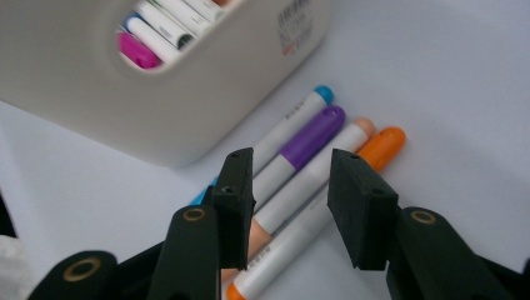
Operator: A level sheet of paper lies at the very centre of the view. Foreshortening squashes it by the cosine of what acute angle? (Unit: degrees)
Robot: 24 degrees.
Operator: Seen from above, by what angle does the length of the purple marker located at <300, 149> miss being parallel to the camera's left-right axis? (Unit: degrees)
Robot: 43 degrees.
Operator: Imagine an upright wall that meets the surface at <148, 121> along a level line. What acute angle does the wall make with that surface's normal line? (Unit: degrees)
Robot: 86 degrees.
